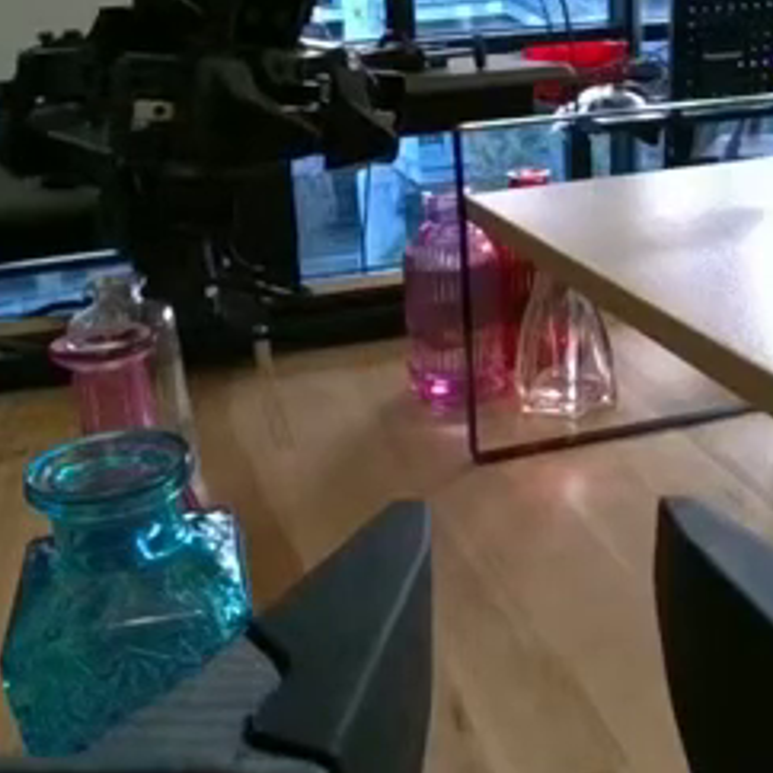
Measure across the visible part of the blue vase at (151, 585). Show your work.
Actual span ≈ 6.1 cm
Opposite edges: (15, 604), (243, 573)
Span in pixels = √((243 - 15)² + (604 - 573)²) = 230 px
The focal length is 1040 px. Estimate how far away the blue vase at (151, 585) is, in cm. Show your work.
Distance = focal length · actual span / span in pixels = 1040 · 6.1 / 230 = 27.6 cm
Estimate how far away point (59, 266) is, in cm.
105.6
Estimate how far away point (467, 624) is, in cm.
42.7
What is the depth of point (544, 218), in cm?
46.4
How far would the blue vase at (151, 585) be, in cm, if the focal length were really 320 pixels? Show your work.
Distance = focal length · actual span / span in pixels = 320 · 6.1 / 230 = 8.5 cm
